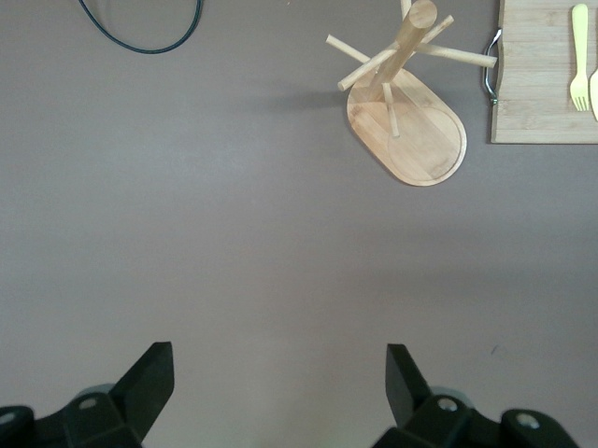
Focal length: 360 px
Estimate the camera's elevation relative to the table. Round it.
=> 62 cm.
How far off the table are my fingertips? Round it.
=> 47 cm.
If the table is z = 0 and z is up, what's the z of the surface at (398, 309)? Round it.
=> 0 cm.
